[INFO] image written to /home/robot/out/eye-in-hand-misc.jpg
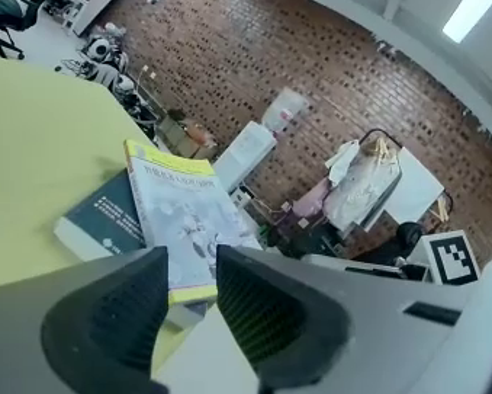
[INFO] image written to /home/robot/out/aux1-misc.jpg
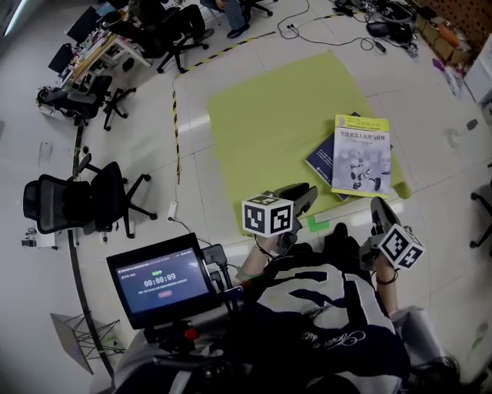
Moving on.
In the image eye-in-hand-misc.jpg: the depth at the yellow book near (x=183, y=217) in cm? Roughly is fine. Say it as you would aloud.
thirty centimetres
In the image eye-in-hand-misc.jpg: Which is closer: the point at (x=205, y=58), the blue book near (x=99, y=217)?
the blue book near (x=99, y=217)
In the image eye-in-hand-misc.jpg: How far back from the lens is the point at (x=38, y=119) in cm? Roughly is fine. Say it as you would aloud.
twenty-four centimetres
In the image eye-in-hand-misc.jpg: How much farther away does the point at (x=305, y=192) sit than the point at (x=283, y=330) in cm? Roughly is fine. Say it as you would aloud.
two hundred thirty-nine centimetres
